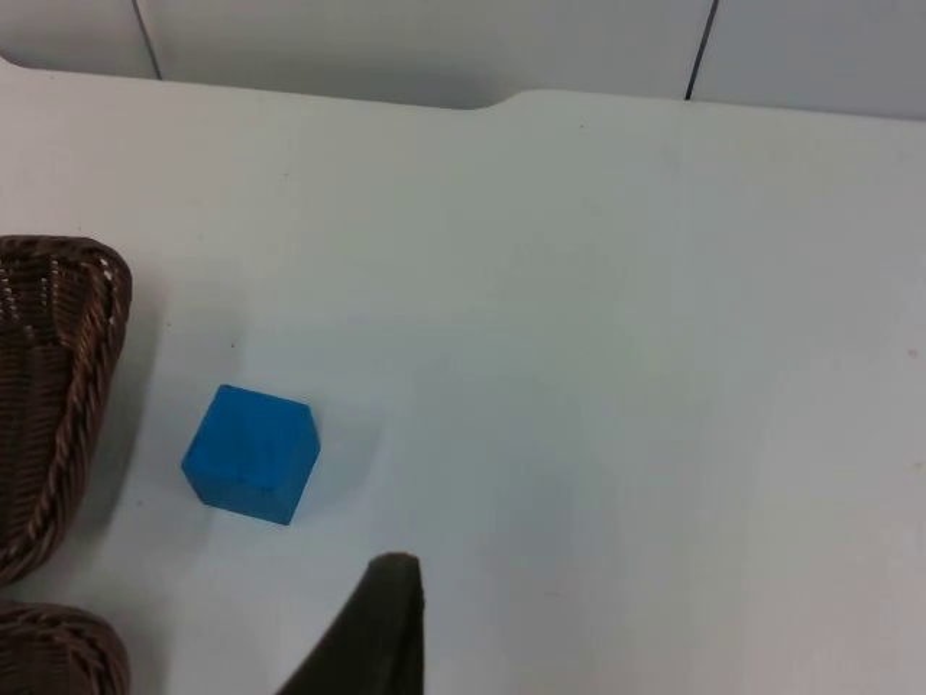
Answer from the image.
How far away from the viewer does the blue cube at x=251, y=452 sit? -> 434 mm
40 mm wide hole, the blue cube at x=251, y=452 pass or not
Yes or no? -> no
